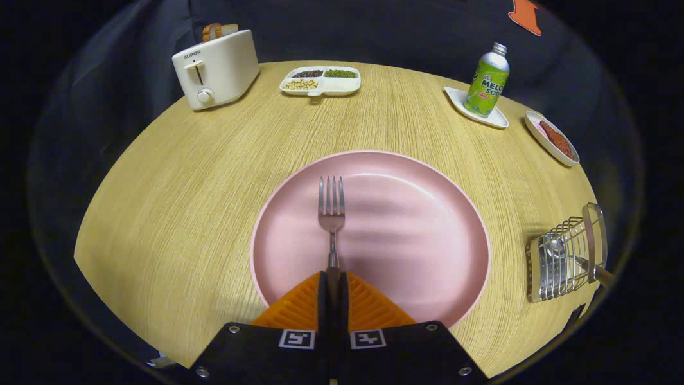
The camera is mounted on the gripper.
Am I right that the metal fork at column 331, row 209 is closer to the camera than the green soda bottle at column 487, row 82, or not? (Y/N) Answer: Y
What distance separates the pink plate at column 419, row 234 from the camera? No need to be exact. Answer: 18 cm
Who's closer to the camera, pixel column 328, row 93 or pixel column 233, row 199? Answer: pixel column 233, row 199
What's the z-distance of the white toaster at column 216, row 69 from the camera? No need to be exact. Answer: 25 cm
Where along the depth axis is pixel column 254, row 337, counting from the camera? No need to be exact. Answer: 6 cm
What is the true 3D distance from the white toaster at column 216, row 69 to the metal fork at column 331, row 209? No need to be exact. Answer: 34 cm
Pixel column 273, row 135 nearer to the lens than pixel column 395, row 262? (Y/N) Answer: N
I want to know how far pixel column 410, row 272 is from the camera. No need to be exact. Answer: 16 cm
